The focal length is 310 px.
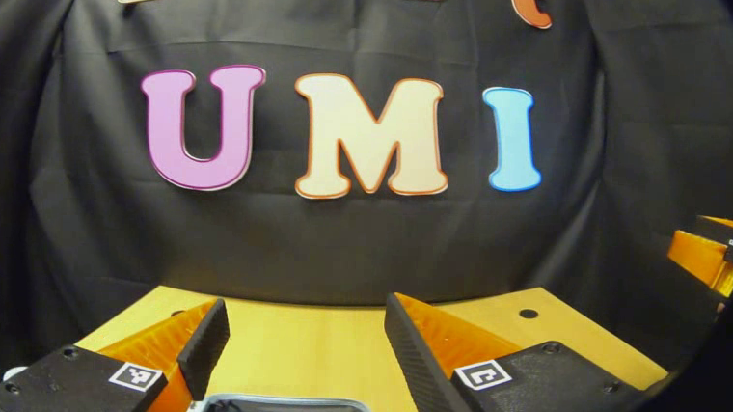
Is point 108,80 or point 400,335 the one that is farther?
point 108,80

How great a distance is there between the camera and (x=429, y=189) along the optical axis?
67.3cm

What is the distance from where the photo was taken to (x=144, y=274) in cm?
63.3

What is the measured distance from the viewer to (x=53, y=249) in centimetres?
51.0

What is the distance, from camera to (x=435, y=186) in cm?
67.4

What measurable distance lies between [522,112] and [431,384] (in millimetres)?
779

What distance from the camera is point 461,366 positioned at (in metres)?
0.088

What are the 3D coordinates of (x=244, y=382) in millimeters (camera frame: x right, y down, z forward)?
(-172, 331, 392)

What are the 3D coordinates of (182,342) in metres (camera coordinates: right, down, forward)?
(-0.066, 0.063, 0.093)

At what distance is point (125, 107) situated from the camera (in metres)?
0.522

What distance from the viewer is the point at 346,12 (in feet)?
1.873

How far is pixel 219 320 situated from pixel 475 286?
2.411ft

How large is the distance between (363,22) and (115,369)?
751 mm

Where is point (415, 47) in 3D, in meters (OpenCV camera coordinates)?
(0.127, -0.399, 0.612)

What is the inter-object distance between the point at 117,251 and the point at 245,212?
0.399m

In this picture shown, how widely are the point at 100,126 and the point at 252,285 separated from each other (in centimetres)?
58.0

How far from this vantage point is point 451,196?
0.687 meters

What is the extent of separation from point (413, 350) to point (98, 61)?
903 millimetres

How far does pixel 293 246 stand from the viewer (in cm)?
65.4

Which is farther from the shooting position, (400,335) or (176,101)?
(176,101)

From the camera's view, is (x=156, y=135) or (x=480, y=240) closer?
(x=156, y=135)
